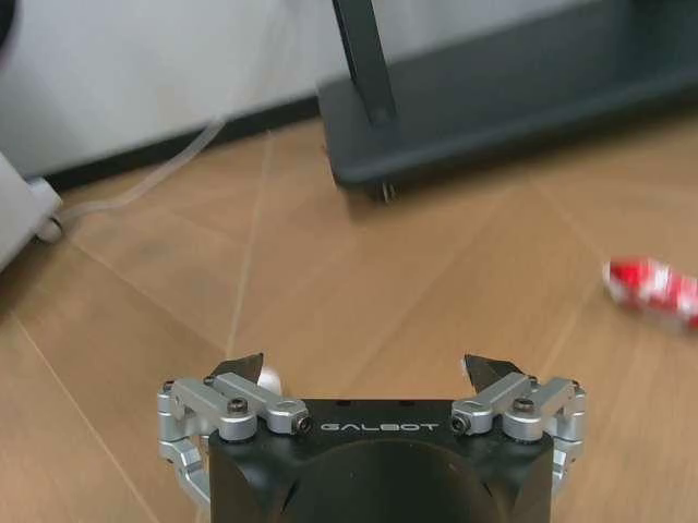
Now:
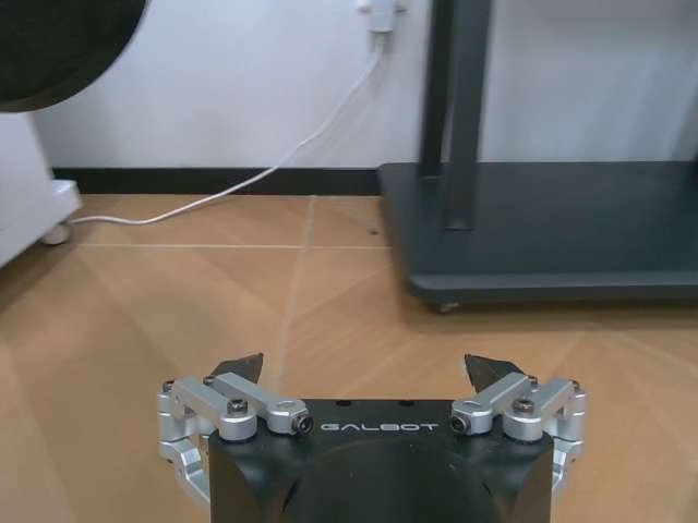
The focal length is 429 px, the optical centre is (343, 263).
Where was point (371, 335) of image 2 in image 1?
[323, 237]
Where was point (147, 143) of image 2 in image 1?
[107, 128]
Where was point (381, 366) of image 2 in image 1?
[332, 260]
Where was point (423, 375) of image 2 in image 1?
[368, 257]
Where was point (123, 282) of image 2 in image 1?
[113, 254]
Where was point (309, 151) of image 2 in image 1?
[252, 91]
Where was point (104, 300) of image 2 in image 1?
[100, 271]
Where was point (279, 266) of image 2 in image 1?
[243, 203]
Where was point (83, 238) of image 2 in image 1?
[75, 230]
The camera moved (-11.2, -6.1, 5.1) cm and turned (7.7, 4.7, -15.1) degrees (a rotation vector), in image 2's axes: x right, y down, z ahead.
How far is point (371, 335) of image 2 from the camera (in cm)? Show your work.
In image 1: (323, 237)
Lens distortion: small
With the camera's turn undone = (323, 237) rotated by (-7.7, -4.7, 15.1) degrees = (288, 285)
Shift in x = 288 - 371 = -83 px
Pixels from centre = 288 - 343 = -55 px
Depth = (focal length · move right - pixels from centre · move ahead) / shift = (429 · (-11.2) - (-55) · 5.1) / (-83) = (-4804.8 - (-280.5)) / (-83) = -4524.3 / (-83) = 54.5 cm
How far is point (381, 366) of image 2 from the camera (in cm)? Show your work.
In image 1: (332, 260)
Lens distortion: small
With the camera's turn undone = (332, 260) rotated by (-7.7, -4.7, 15.1) degrees = (290, 310)
Shift in x = 290 - 381 = -91 px
Pixels from centre = 290 - 343 = -53 px
Depth = (focal length · move right - pixels from centre · move ahead) / shift = (429 · (-11.2) - (-53) · 5.1) / (-91) = (-4804.8 - (-270.3)) / (-91) = -4534.5 / (-91) = 49.8 cm
